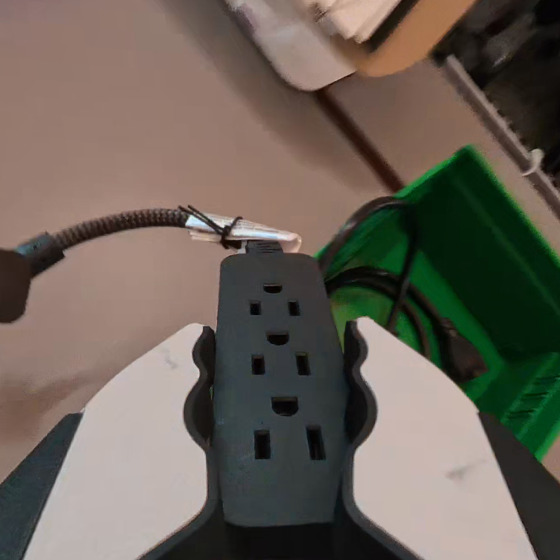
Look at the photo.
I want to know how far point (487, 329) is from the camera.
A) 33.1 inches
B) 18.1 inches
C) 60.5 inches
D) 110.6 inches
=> B)
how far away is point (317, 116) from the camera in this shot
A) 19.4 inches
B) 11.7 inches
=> A)
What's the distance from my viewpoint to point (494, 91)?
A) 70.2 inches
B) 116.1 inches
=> A)
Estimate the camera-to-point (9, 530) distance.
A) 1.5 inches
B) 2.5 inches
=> B)
